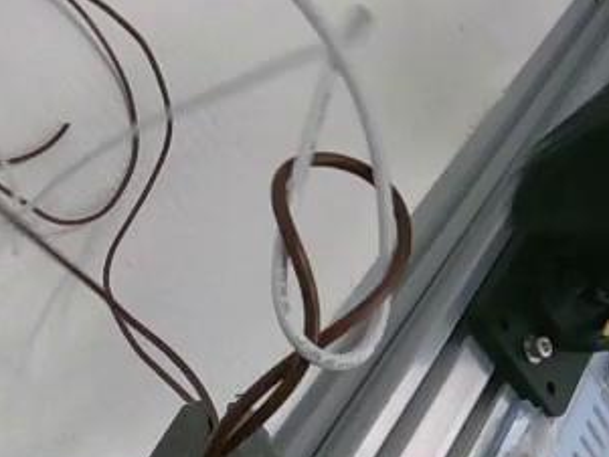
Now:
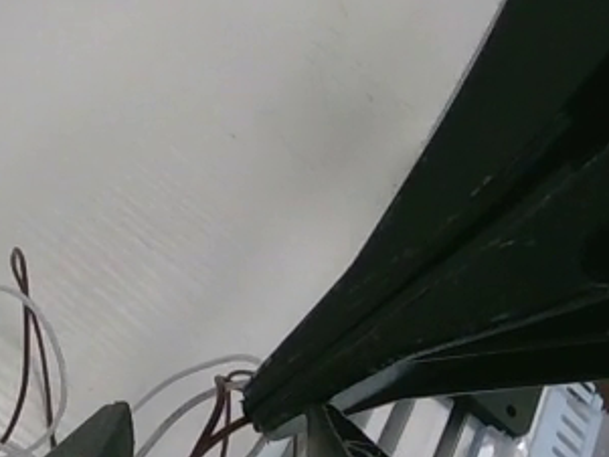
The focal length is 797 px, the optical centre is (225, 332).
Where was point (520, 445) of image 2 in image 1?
[553, 427]
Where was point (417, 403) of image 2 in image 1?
[460, 360]
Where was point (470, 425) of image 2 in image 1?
[506, 396]
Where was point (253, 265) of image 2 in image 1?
[322, 173]
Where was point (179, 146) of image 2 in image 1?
[265, 22]
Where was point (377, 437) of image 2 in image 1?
[417, 387]
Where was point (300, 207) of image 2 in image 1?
[378, 123]
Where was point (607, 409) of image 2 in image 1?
out of view
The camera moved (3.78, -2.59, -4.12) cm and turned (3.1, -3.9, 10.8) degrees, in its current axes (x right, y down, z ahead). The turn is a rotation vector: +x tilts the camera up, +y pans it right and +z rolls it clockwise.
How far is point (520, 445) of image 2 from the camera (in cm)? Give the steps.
Match in image 1: (553, 427)
Lens distortion: small
With the camera's turn undone = (553, 427) rotated by (-3.1, 3.9, -10.8) degrees = (637, 404)
Disparity in x = 637 − 520 = 117 px
Pixels from centre = 637 − 225 = 412 px
Depth = (focal length × move right − pixels from centre × move ahead) ÷ disparity = (797 × 3.78 − 412 × (-4.12)) ÷ 117 = (3012.66 − (-1697.44)) ÷ 117 = 4710.1 ÷ 117 = 40.3 cm
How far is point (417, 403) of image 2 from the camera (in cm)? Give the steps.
Match in image 1: (460, 360)
Lens distortion: small
With the camera's turn undone = (460, 360) rotated by (-3.1, 3.9, -10.8) degrees = (526, 353)
Disparity in x = 526 − 417 = 109 px
Pixels from centre = 526 − 225 = 301 px
Depth = (focal length × move right − pixels from centre × move ahead) ÷ disparity = (797 × 3.78 − 301 × (-4.12)) ÷ 109 = (3012.66 − (-1240.12)) ÷ 109 = 4252.78 ÷ 109 = 39.0 cm
